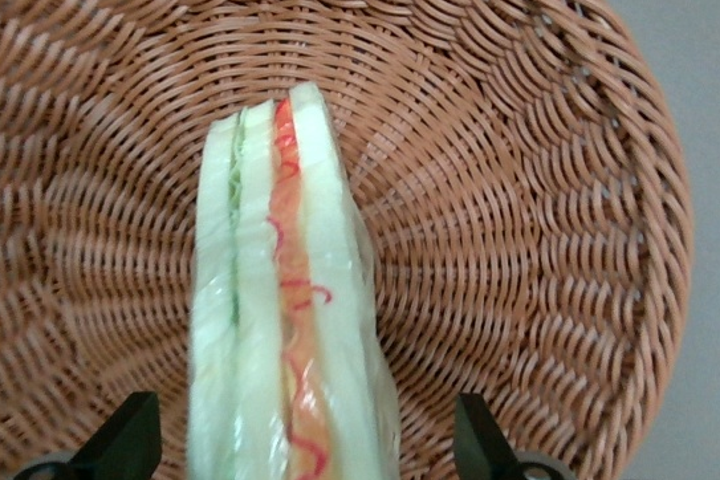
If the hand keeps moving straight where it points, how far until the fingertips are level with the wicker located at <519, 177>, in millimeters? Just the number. 64
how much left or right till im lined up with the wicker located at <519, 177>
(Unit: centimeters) right by 8.4
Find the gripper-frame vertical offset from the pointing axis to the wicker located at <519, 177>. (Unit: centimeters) up by 6.8
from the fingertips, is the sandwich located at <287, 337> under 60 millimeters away yes
